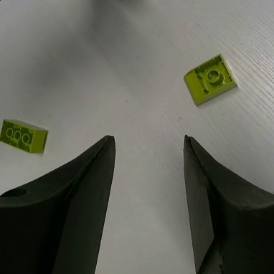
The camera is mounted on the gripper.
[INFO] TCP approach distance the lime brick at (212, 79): 12.4 cm.
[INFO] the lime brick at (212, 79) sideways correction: Right 5.7 cm.
